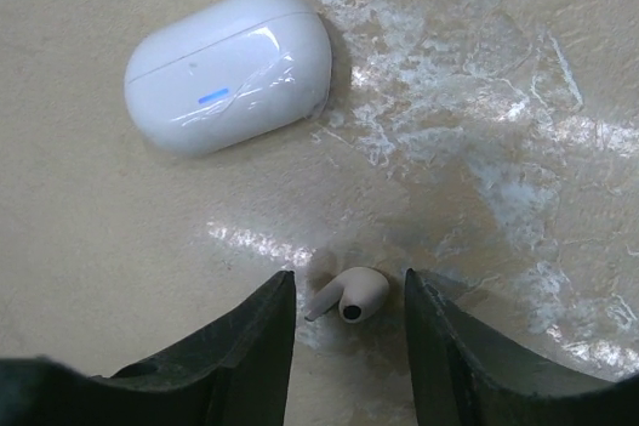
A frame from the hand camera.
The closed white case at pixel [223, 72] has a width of 3.8 centimetres.
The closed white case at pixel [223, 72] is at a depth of 13.4 centimetres.
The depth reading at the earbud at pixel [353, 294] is 14.4 centimetres.
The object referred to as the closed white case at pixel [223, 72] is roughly 6.5 centimetres long.
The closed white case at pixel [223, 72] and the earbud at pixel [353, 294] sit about 7.4 centimetres from each other.
